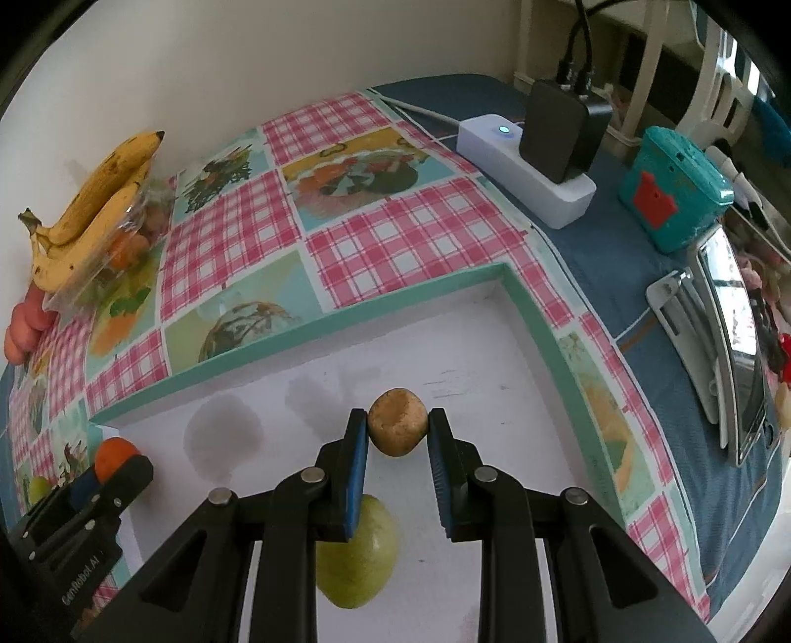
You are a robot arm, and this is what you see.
Operator: To grasp the small brown fruit at (398,422), what opening width is needed?
Robot: 2.5 cm.
Operator: Distance from the small brown fruit at (398,422) to the green fruit at (364,559)?
Robot: 5.4 cm.
Operator: How far into the scene is the green fruit at (364,559), counting from the camera?
Robot: 8.7 cm.
